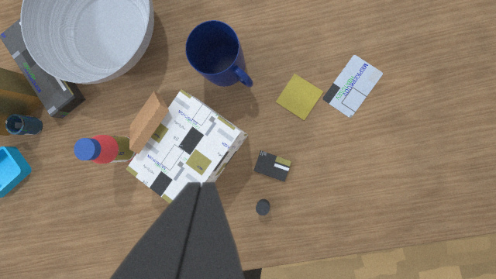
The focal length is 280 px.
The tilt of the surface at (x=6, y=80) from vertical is 0°.
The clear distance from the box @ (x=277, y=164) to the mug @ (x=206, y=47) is 10.0 cm.
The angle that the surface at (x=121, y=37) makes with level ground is 0°.
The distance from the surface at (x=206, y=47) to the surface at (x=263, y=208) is 26.7 cm.
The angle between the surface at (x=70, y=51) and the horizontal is 42°.
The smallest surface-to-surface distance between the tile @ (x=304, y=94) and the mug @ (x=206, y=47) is 4.9 cm.
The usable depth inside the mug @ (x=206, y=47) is 8.4 cm.
